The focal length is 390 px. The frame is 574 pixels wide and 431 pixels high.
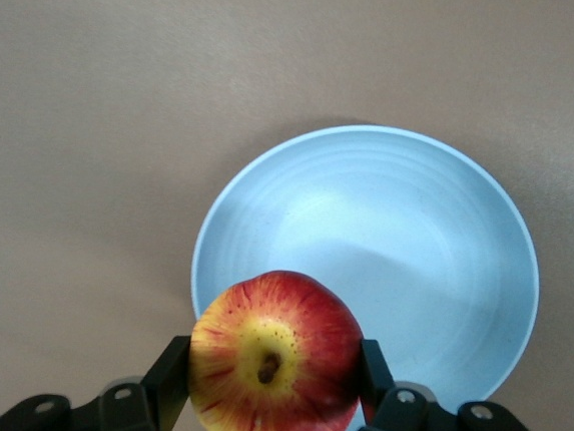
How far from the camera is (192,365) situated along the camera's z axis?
0.467 feet

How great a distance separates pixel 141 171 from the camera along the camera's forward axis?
0.257 m

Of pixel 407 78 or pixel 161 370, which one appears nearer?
pixel 161 370

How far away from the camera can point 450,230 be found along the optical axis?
8.92 inches

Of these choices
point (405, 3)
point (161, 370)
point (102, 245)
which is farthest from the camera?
point (102, 245)

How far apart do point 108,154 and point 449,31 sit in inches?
8.66

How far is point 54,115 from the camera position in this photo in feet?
0.844

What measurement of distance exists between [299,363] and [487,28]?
0.200 meters

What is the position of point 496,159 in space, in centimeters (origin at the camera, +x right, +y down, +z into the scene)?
(12.2, -3.3, 22.2)

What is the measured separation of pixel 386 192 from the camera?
0.229 metres

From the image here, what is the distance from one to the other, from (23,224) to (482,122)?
0.311 meters

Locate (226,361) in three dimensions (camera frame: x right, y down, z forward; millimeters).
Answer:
(-21, 52, 137)

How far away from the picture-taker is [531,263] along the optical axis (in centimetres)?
20.5

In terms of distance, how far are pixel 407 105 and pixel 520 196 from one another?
3.42 inches

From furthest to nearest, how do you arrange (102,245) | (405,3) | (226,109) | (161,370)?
(102,245)
(226,109)
(405,3)
(161,370)

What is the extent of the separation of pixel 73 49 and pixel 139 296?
166 millimetres

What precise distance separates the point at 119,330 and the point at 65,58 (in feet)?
0.618

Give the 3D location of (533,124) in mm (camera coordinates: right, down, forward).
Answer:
(140, -52, 215)

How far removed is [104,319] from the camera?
0.288 metres

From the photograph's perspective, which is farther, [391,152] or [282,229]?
[282,229]

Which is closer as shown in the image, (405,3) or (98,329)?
(405,3)

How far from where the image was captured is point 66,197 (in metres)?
0.270

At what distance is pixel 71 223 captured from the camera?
0.274m
